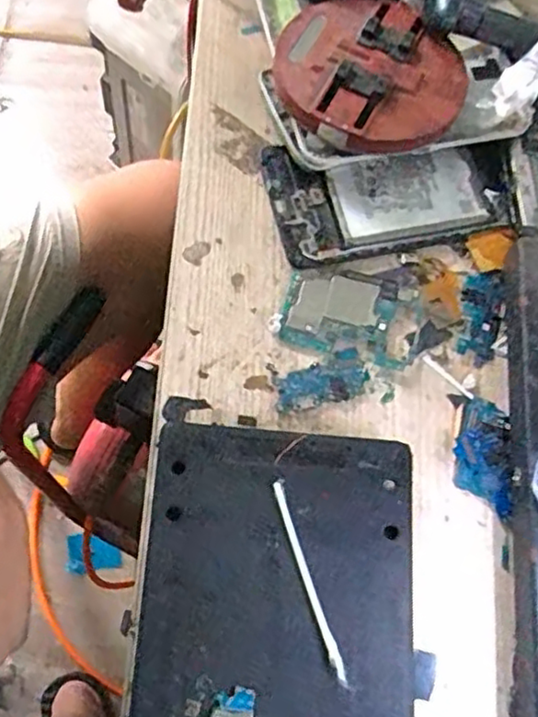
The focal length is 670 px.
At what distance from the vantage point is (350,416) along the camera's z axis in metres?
0.32

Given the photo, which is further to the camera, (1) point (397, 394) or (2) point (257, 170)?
(2) point (257, 170)

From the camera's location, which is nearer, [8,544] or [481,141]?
[8,544]

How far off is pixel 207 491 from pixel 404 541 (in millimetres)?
85

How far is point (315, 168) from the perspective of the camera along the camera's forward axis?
0.35 metres

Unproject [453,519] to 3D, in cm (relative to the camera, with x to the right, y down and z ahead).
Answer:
(8.3, 7.4, 30.2)

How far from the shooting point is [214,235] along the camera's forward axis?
34.0 cm

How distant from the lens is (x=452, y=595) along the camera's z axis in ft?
0.95

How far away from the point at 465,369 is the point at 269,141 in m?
0.16

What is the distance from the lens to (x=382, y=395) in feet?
1.05

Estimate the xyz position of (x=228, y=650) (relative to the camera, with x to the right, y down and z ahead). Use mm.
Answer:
(-16, 115, 253)

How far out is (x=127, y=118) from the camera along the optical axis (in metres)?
1.04

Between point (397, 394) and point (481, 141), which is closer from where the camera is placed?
point (397, 394)

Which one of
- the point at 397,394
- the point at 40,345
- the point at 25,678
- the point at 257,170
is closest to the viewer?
the point at 397,394

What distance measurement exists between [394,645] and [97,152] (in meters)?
1.14

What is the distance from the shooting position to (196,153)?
36.2cm

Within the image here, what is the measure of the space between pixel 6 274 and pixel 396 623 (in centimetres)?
42.3

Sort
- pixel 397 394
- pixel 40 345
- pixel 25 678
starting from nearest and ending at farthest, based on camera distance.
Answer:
pixel 397 394 → pixel 40 345 → pixel 25 678

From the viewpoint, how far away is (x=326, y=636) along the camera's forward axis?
0.845ft

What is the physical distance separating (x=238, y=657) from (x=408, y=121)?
257 millimetres

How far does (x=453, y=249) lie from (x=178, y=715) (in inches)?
9.97

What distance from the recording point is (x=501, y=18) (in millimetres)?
365

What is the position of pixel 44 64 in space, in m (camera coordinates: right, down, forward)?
(-0.428, -0.549, 1.287)
